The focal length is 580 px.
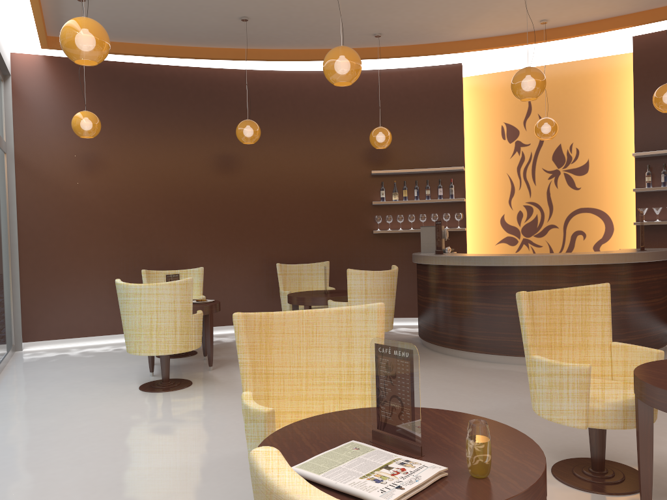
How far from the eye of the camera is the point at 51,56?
751 cm

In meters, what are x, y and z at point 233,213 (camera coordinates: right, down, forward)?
(-1.44, -0.53, 8.34)

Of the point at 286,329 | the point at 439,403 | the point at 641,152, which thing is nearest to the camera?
the point at 286,329

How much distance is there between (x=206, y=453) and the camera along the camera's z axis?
364 centimetres

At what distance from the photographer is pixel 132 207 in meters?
7.90

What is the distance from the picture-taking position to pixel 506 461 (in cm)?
166

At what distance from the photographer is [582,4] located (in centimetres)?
682

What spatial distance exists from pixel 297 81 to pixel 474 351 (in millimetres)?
4767

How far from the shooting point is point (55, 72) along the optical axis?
7525 millimetres

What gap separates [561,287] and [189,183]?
5127 mm

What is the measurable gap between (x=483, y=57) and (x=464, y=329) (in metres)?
4.36

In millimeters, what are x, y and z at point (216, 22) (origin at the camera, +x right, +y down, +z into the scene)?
(-1428, -2780, 7054)

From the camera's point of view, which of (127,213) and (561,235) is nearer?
(127,213)

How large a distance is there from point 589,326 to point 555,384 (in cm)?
67

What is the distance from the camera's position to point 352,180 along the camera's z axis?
8.60 metres

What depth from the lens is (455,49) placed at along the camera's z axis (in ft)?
26.3

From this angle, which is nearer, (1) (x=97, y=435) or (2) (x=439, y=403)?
(1) (x=97, y=435)

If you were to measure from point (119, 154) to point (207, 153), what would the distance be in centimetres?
118

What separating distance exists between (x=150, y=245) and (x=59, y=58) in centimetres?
268

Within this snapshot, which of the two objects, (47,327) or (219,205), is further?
(219,205)

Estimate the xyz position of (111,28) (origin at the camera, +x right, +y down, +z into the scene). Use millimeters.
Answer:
(-2744, -2744, 7147)

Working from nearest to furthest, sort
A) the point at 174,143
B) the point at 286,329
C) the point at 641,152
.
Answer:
the point at 286,329, the point at 641,152, the point at 174,143

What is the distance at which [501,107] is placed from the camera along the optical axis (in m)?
8.88
